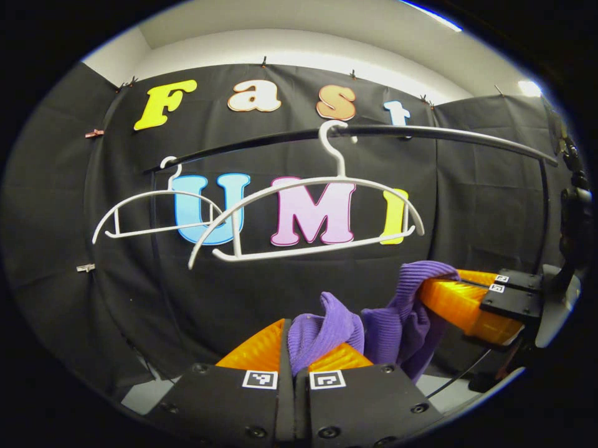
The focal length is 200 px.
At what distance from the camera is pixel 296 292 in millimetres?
798

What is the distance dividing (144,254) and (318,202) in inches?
32.03

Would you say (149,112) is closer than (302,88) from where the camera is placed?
Yes

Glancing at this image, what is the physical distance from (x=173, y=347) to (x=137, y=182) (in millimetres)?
992

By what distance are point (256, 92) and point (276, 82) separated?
0.14 meters

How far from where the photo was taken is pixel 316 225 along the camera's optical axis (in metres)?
0.82

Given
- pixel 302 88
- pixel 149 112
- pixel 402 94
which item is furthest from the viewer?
pixel 402 94

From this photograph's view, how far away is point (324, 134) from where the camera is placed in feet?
0.80

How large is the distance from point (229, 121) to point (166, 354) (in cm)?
147.5

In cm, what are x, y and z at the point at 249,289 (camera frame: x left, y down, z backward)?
(20.2, 30.5, -75.6)

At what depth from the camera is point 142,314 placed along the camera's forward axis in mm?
686

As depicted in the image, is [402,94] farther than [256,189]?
Yes

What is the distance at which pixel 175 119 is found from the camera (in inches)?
25.90

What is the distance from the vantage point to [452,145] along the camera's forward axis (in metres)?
0.86

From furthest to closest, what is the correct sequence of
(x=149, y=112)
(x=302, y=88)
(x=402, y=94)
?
(x=402, y=94) > (x=302, y=88) > (x=149, y=112)

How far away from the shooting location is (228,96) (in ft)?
2.34

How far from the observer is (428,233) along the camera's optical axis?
38.77 inches

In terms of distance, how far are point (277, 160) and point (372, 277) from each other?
0.74 meters

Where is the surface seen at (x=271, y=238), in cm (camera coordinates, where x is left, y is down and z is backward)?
(11.0, 6.3, -78.4)

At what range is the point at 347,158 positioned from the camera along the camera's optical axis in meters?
0.86

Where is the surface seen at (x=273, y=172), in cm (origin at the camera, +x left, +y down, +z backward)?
(10.5, -23.8, -78.3)

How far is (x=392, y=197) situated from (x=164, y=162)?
3.090 ft

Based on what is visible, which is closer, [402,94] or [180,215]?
[180,215]
